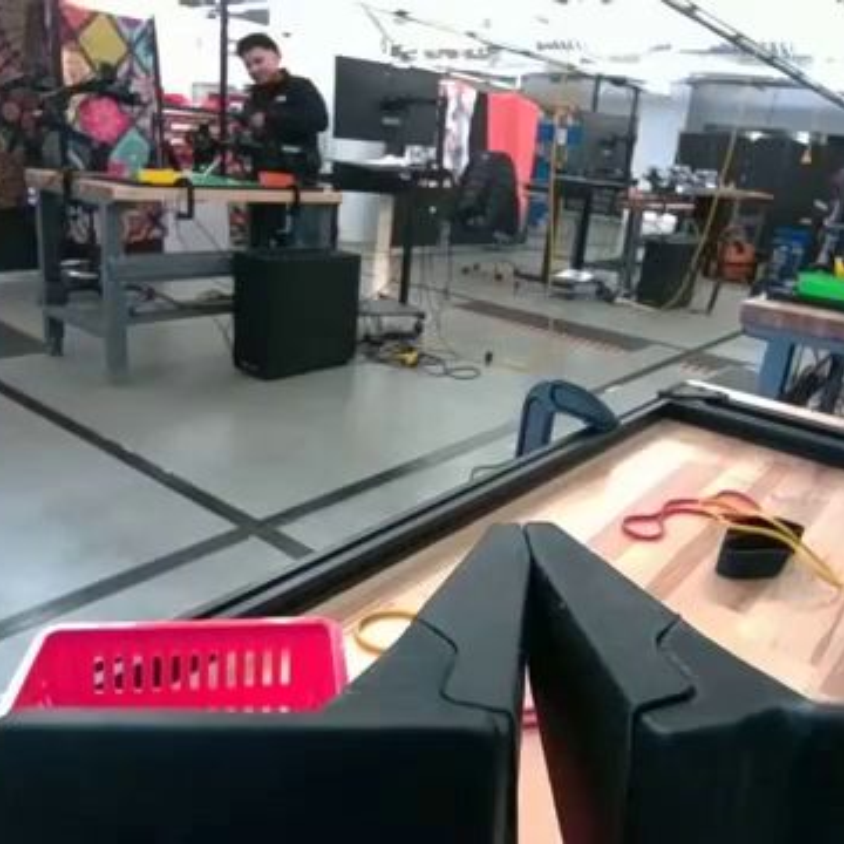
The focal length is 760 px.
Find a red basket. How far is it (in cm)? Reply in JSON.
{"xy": [263, 664], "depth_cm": 29.7}
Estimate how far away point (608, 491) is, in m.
0.608
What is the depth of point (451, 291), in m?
5.568
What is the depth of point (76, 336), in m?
3.970
